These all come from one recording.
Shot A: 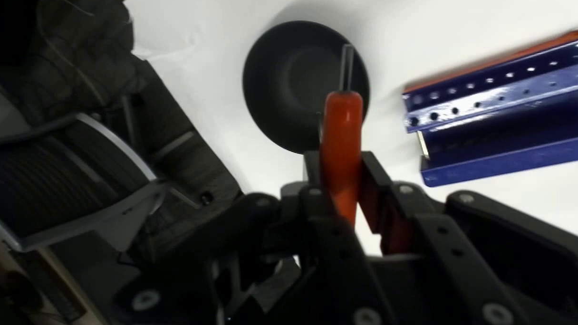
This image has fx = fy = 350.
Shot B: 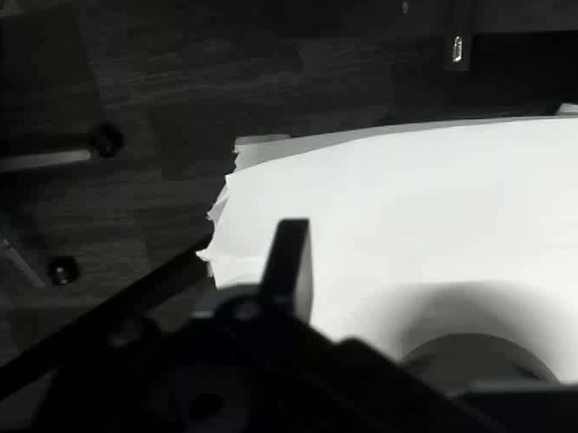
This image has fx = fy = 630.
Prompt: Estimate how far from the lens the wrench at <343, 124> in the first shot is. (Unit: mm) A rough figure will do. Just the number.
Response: 155

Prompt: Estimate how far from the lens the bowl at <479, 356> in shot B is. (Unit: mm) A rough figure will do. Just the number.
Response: 464

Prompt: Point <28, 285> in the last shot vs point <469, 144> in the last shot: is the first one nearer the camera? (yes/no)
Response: no

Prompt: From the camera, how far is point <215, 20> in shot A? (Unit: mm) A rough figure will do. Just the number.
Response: 507

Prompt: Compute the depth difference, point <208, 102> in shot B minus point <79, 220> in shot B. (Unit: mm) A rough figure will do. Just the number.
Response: -231

